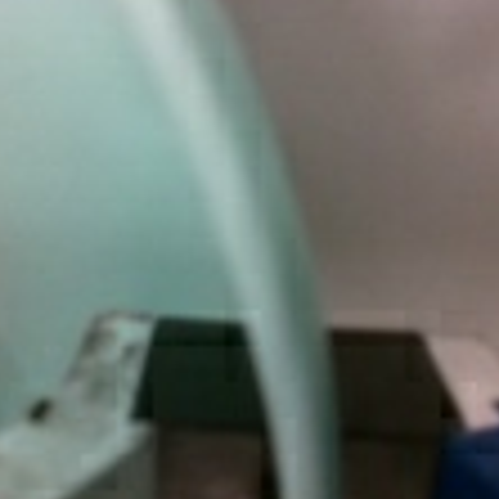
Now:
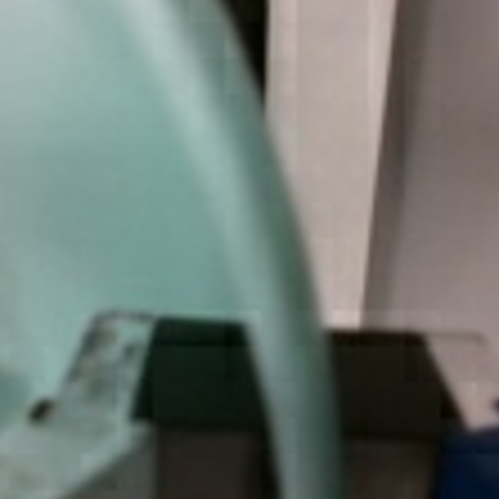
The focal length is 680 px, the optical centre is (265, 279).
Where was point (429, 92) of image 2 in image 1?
out of view
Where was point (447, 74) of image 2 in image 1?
out of view
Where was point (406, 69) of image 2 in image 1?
out of view
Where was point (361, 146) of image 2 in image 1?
out of view
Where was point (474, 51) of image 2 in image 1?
out of view
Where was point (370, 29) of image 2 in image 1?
out of view
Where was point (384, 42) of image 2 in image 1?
out of view
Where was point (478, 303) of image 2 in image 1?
out of view
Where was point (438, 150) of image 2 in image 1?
out of view
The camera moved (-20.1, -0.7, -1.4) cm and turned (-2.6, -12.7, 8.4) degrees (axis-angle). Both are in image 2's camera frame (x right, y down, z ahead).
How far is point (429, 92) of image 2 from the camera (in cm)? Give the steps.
Same point in image 1: out of view, so can't triangulate
Estimated depth ≈ 14.2 cm
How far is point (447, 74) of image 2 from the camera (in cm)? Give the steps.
Same point in image 1: out of view, so can't triangulate
Estimated depth ≈ 14.0 cm
